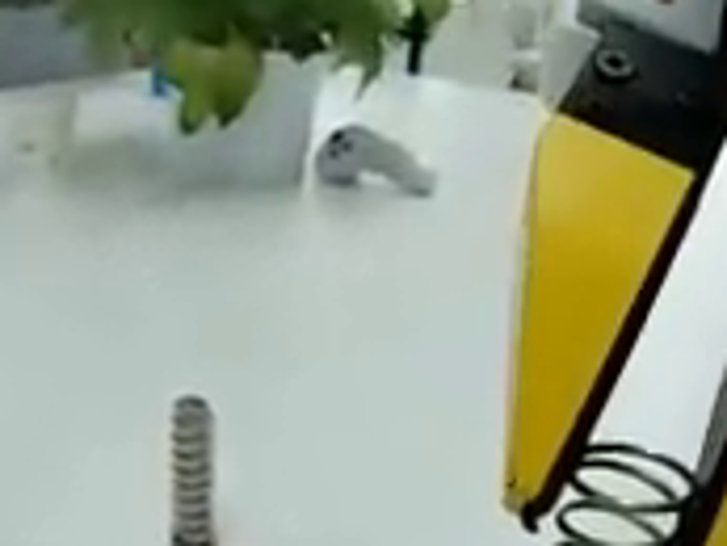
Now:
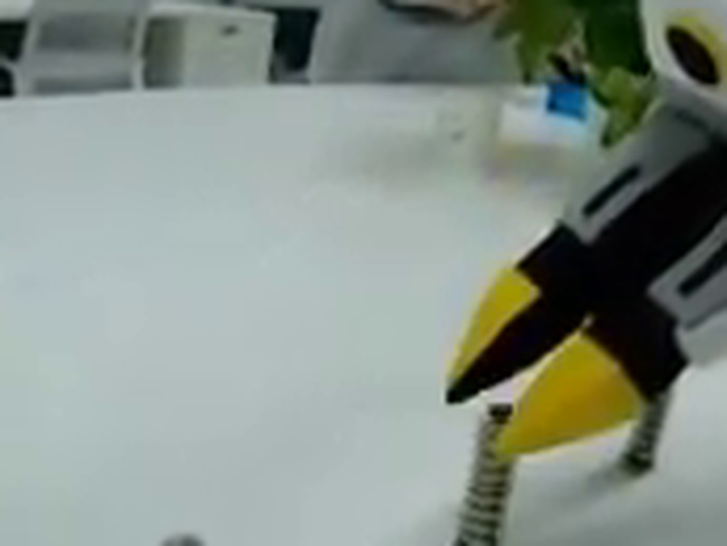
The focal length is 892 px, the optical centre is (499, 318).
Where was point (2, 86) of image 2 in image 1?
out of view
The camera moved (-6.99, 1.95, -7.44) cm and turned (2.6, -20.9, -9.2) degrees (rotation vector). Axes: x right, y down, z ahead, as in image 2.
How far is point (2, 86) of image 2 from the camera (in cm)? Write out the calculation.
Match in image 1: out of view, so can't triangulate
Estimated depth ~ 265.6 cm
